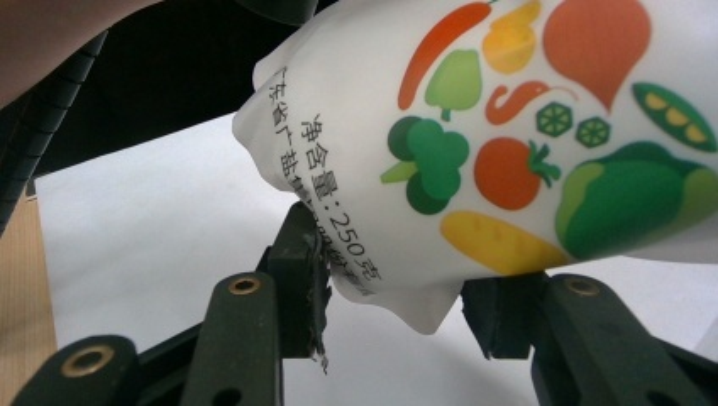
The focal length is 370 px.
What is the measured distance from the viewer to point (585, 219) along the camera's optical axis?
0.061 metres

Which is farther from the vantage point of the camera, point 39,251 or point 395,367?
point 39,251

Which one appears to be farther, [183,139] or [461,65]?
[183,139]

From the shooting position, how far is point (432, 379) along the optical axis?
0.149 m

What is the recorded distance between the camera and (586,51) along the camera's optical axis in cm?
5.4

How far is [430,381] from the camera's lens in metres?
0.148

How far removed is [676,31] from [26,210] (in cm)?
38.1

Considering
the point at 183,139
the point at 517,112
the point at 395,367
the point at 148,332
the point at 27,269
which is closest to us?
the point at 517,112

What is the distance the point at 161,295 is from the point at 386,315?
0.404ft

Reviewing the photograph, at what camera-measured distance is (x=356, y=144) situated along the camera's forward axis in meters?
0.077

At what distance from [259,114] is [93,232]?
227 millimetres

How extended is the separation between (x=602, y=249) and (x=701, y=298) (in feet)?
0.520

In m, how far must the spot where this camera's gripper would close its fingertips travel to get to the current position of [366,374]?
0.077

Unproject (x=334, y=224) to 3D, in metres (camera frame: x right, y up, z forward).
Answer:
(-0.005, -0.005, 0.085)

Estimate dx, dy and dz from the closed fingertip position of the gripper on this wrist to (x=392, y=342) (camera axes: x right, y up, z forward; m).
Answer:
(0.006, -0.056, 0.052)

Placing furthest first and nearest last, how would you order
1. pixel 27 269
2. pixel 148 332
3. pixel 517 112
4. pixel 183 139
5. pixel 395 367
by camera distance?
pixel 183 139 > pixel 27 269 > pixel 148 332 > pixel 395 367 > pixel 517 112

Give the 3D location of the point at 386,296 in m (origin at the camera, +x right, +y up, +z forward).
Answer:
(0.007, -0.024, 0.092)

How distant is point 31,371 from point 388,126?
20.6cm

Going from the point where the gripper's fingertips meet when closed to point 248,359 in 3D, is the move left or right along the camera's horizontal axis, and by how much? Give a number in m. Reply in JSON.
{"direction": "left", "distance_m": 0.025}

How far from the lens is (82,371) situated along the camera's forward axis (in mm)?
52

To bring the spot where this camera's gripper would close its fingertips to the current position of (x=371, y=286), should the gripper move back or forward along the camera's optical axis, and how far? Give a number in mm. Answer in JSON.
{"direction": "back", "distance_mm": 22}

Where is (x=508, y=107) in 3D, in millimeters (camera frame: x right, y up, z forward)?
(25, 16, 60)

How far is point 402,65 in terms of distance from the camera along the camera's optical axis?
7.0 centimetres

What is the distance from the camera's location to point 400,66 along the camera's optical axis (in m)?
0.071

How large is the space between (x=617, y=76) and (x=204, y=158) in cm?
33.1

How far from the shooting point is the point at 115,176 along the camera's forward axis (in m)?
0.320

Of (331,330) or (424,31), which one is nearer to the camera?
(424,31)
